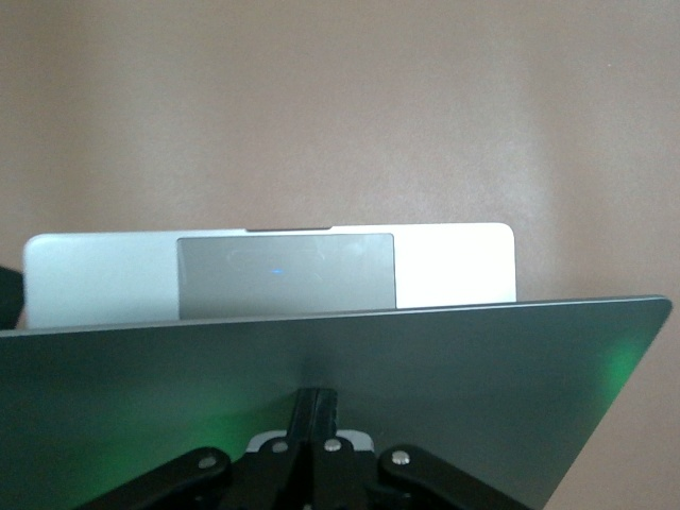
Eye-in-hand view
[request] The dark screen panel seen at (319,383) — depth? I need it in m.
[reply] 0.159 m.
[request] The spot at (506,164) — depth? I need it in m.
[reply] 0.287 m.
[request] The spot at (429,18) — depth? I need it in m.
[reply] 0.280 m.
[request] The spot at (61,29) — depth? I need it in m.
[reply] 0.247 m.
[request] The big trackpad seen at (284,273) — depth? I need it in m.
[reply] 0.258 m.
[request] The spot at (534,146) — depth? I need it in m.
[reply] 0.290 m.
